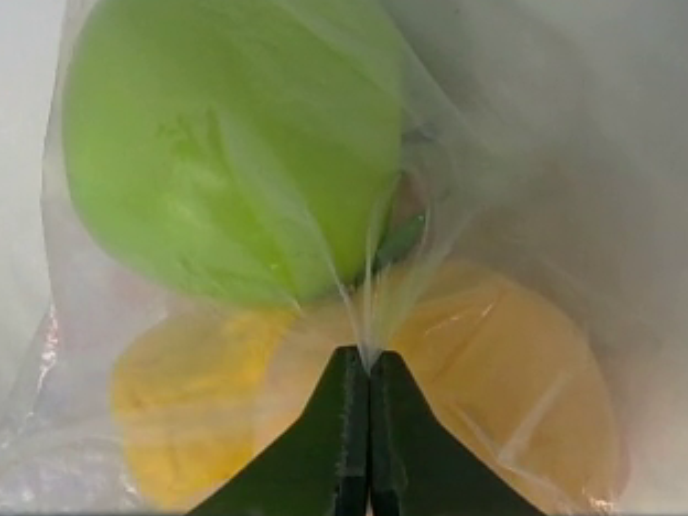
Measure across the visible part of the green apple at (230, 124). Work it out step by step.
Actual size ≈ 6.9 cm
Edges: (62, 115), (399, 134)
Apparent size = √((399 - 62)² + (134 - 115)²) = 338 px
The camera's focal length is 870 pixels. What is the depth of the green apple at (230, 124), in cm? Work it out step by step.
Distance = focal length × actual size / apparent size = 870 × 6.9 / 338 = 17.8 cm
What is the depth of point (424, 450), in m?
0.098
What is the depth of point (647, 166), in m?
0.187
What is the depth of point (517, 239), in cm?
21.2
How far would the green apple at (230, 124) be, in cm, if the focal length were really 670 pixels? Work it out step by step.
Distance = focal length × actual size / apparent size = 670 × 6.9 / 338 = 13.7 cm
